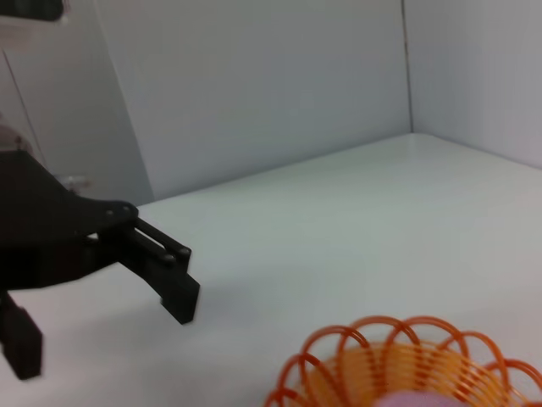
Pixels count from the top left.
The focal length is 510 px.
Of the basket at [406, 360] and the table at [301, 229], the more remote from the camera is the table.
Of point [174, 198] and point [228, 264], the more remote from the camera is point [174, 198].
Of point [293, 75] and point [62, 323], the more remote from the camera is point [293, 75].
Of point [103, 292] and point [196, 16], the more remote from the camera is point [196, 16].
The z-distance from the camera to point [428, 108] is 28.7 inches.
